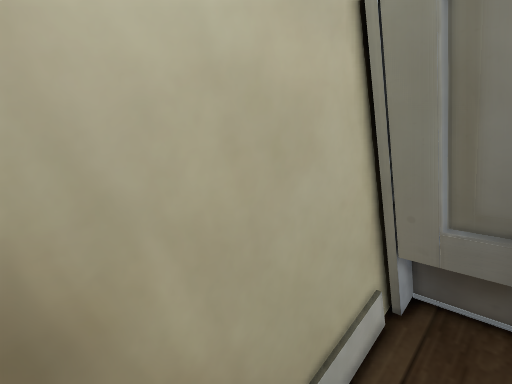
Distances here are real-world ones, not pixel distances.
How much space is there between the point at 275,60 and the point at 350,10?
0.183m

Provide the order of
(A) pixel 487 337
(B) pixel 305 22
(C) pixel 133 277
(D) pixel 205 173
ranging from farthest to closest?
(A) pixel 487 337 → (B) pixel 305 22 → (D) pixel 205 173 → (C) pixel 133 277

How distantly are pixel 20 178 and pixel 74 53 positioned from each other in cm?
8.9

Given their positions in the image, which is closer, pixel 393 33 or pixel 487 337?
pixel 393 33

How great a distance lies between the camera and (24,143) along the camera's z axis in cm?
17.9

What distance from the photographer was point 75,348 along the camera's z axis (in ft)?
0.692

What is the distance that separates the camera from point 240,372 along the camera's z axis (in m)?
0.333

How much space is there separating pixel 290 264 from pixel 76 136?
279 mm

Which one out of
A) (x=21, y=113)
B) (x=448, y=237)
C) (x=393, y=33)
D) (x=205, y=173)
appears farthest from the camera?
(x=448, y=237)

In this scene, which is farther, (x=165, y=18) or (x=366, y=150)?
(x=366, y=150)

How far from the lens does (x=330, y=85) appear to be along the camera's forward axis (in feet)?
1.295

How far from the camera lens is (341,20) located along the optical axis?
39.6 centimetres

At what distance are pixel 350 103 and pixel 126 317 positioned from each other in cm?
39.8

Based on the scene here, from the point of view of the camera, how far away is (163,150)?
0.241m

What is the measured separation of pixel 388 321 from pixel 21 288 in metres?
0.638

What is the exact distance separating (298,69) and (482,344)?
578 millimetres

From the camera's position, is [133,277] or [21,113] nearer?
[21,113]

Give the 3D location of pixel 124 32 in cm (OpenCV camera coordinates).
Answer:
(-9.7, -11.7, 21.1)

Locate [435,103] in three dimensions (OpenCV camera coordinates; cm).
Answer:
(25.3, -12.4, 40.4)

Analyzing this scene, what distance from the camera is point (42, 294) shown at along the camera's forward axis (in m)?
0.194

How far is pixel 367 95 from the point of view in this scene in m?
0.468

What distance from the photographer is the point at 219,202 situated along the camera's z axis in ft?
0.940

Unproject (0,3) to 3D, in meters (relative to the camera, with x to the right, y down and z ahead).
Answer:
(-0.147, -0.108, 0.165)
